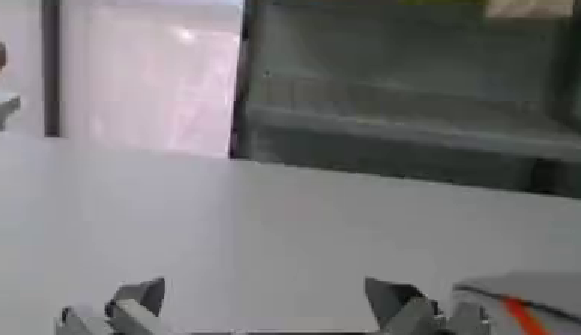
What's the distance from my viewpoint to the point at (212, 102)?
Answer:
174 cm.
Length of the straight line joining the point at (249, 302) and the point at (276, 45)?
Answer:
122 cm.
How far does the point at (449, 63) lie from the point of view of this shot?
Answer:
152 cm.
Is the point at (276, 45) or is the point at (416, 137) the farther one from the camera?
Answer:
The point at (276, 45).
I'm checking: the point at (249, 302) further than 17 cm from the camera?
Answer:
Yes.
